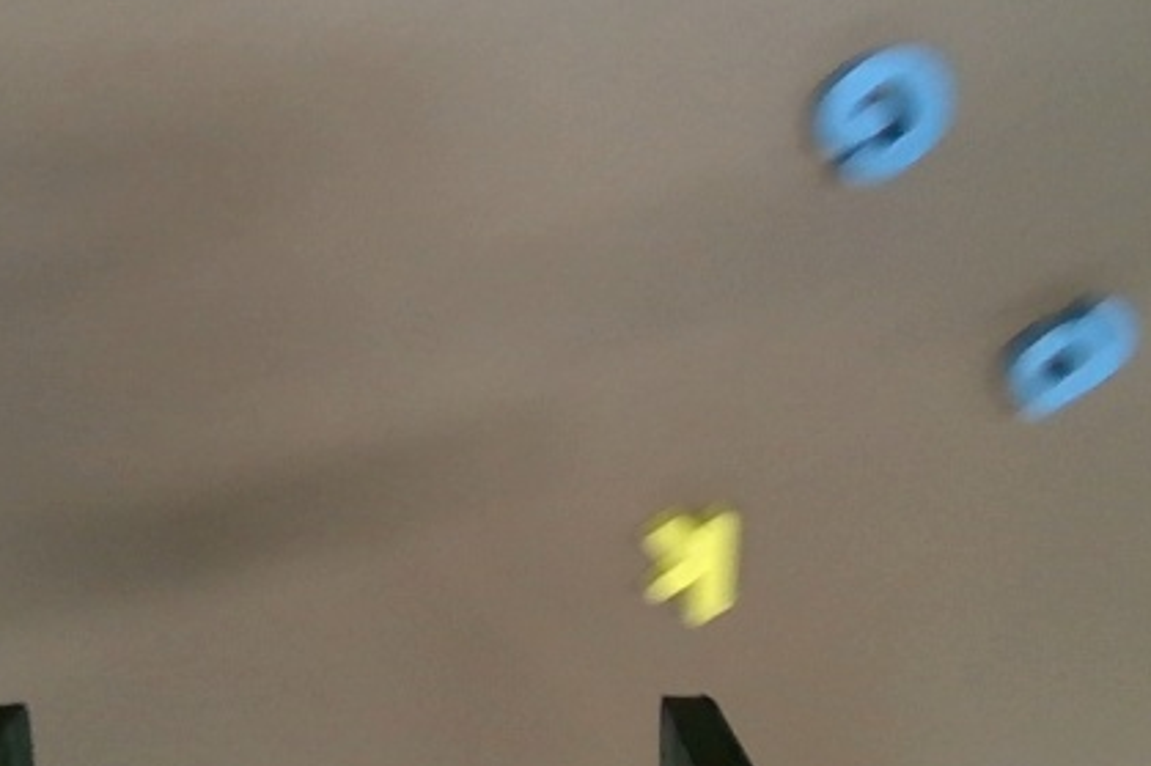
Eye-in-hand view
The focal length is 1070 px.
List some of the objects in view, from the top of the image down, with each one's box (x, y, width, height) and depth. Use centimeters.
1. blue round object: [813, 44, 143, 143]; 27.8 cm
2. blue round object: [1005, 297, 135, 123]; 30.7 cm

